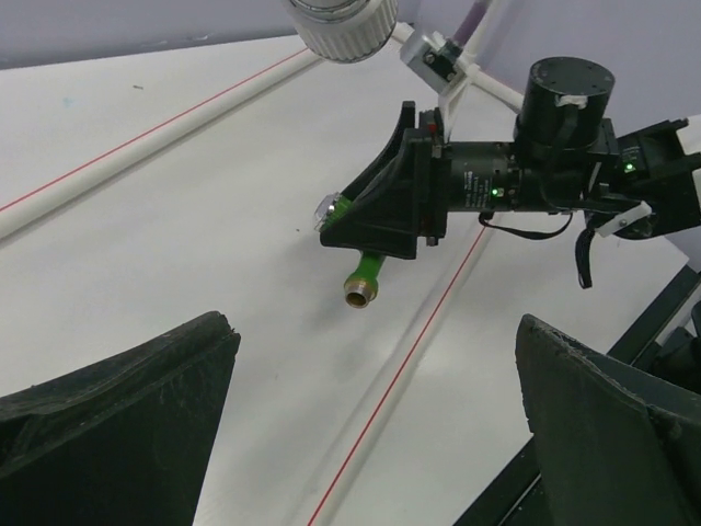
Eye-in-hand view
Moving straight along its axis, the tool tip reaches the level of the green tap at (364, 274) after 15.1 centimeters.
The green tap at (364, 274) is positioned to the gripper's left.
